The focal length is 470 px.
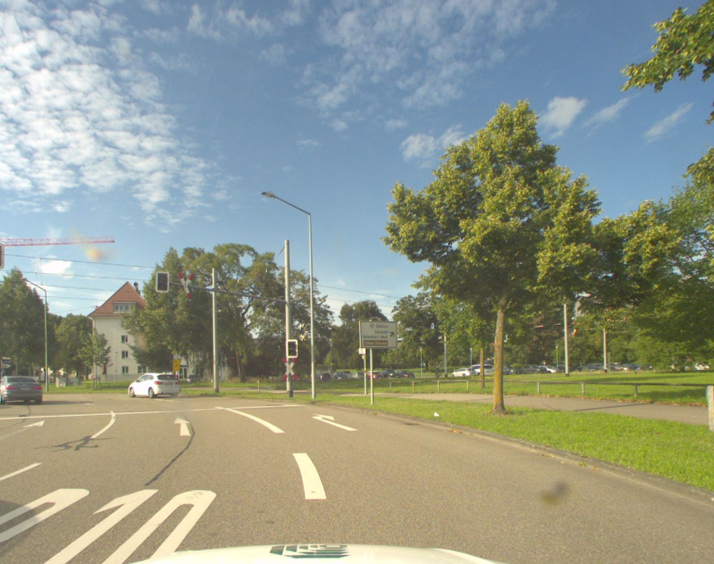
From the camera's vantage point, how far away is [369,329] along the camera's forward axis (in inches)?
763

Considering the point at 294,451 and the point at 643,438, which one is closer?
the point at 294,451

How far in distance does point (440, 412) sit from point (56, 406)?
17903 mm

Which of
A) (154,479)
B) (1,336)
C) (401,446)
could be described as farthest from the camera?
(1,336)

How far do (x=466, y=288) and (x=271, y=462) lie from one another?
1108 centimetres

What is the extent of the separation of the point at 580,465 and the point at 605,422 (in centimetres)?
519

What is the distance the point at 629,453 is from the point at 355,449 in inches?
173

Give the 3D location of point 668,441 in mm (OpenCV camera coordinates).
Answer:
(5710, 2967, 9116)

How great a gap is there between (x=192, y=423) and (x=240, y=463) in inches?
271

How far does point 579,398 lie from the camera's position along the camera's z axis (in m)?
19.3

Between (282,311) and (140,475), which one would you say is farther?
(282,311)

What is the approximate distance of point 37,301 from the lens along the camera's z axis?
4380 centimetres

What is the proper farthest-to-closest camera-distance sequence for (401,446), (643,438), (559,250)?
(559,250) > (643,438) > (401,446)

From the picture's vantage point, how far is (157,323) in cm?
3456

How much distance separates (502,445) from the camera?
922 centimetres

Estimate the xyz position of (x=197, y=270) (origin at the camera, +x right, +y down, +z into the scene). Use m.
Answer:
(-14.45, -0.98, 41.86)

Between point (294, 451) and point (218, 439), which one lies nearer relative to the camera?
point (294, 451)

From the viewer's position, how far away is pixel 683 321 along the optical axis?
16.9 metres

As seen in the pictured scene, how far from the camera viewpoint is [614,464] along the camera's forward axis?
6.90 meters

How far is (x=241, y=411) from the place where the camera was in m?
17.0

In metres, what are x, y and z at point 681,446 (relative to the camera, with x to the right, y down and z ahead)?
(5.63, 2.89, 8.64)

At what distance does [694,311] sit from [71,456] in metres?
18.0

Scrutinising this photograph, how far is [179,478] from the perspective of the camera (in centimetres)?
596
